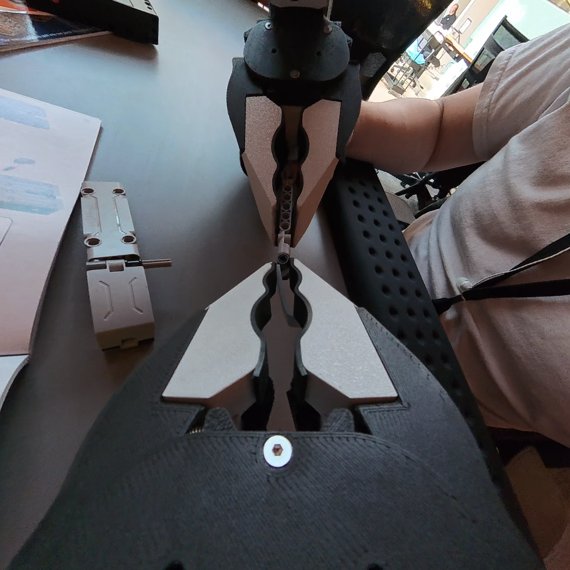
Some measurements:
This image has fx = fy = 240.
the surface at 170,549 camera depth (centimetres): 3.9
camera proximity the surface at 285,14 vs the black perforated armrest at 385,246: surface at 285,14
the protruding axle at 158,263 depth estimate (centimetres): 13.7
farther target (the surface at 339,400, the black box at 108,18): black box at 108,18
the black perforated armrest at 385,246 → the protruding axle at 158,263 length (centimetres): 21.6
